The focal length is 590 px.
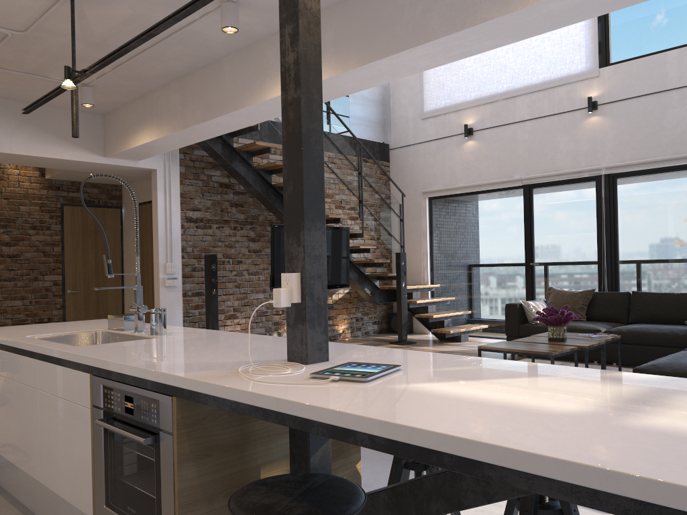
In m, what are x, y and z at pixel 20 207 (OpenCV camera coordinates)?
(-3.91, -0.72, 7.20)

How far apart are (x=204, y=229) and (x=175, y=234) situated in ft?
1.25

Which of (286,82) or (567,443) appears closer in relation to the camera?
(567,443)

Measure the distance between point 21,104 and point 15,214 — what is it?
2.00 metres

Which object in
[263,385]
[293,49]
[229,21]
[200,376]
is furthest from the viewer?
[229,21]

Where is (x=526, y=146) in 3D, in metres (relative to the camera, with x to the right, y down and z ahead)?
(2.37, -1.56, 7.71)

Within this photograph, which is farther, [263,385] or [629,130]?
[629,130]

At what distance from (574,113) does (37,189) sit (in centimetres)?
666

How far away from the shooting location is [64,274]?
754cm

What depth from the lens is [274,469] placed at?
205 cm

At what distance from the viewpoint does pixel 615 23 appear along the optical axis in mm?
6951

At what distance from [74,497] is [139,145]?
3945 mm

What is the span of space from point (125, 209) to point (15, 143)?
8.16ft

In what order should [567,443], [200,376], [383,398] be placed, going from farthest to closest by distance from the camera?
[200,376] → [383,398] → [567,443]

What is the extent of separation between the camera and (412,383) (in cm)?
156

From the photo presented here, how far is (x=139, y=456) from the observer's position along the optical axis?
197 cm

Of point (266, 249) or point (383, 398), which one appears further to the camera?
point (266, 249)

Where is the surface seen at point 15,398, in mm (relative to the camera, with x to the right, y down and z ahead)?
(-1595, 643, 2895)

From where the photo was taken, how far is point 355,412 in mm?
1256

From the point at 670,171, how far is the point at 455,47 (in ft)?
14.5

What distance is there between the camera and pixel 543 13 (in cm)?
287

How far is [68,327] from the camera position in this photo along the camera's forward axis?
3466 mm

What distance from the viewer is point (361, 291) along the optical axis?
8.17m
